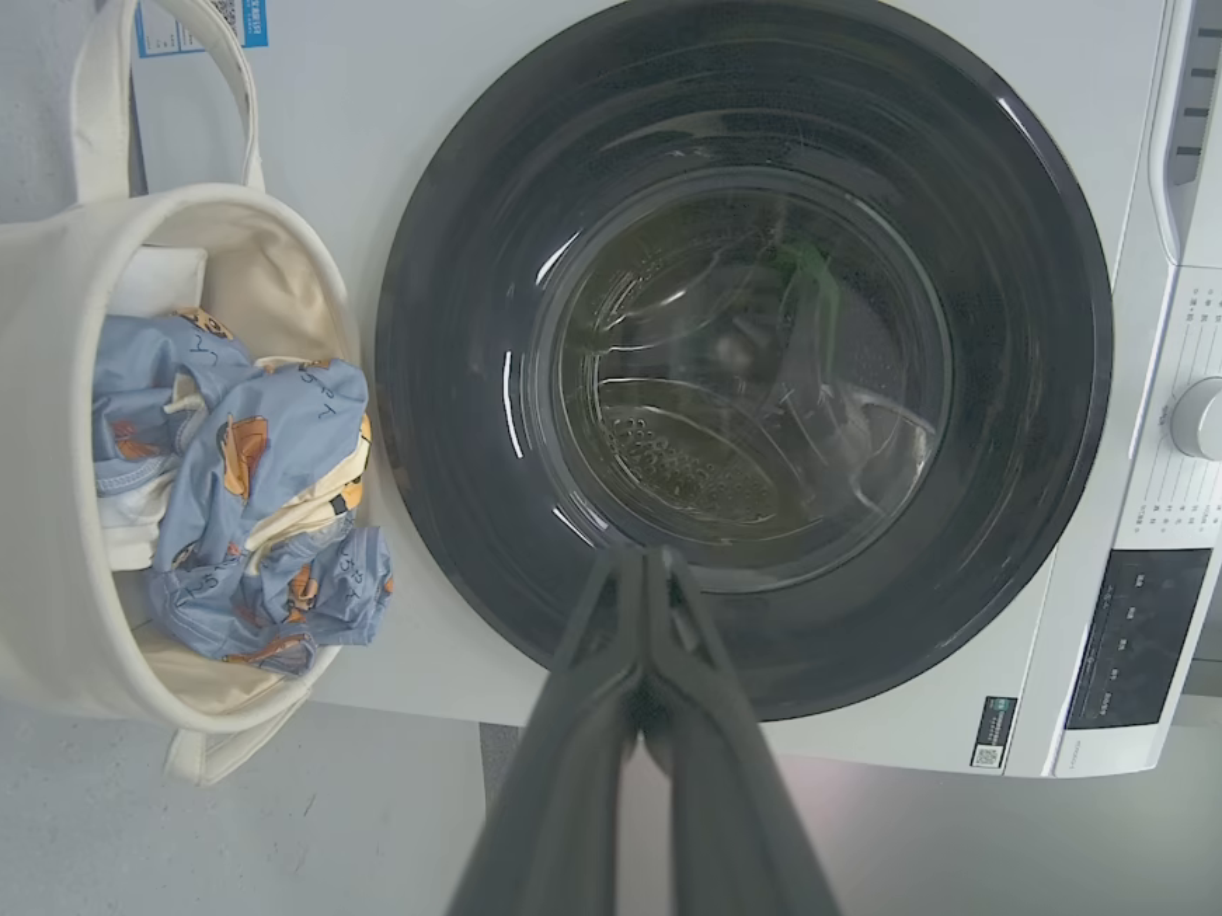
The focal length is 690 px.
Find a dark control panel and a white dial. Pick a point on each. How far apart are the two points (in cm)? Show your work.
Dark control panel: at (1135, 638), depth ~ 54.4 cm
White dial: at (1215, 417), depth ~ 46.7 cm
Gap in the image plane ~ 17.0 cm
Depth gap = 54.4 - 46.7 = 7.7 cm
Total distance = sqrt(gap in the image plane**2 + depth gap**2) = sqrt(17.0**2 + 7.7**2) = 18.7 cm
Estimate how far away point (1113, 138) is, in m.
0.420
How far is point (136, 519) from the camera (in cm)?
35.7
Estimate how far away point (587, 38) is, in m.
0.405
